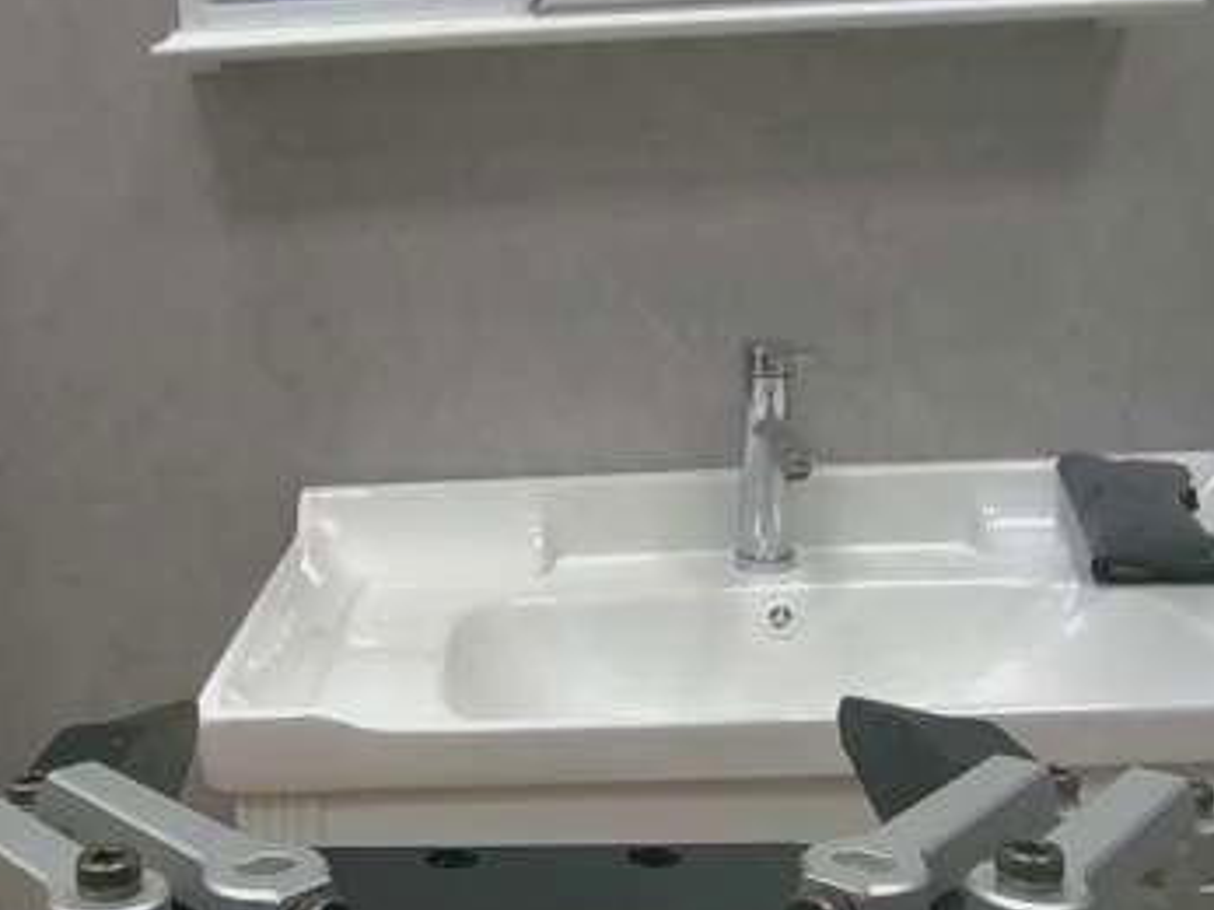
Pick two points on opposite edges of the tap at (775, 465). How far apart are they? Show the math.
Actual span ≈ 19.3 cm
Edges: (769, 573), (783, 343)
Apparent span = √((783 - 769)² + (573 - 343)²) = 230 px
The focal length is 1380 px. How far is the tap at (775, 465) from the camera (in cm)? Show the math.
Depth = focal length × actual span / apparent span = 1380 × 19.3 / 230 = 115.8 cm
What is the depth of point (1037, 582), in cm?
107.4
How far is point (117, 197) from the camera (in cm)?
118.9
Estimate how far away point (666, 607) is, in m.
1.097
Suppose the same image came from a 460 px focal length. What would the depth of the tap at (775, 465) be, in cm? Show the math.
Depth = focal length × actual span / apparent span = 460 × 19.3 / 230 = 38.6 cm
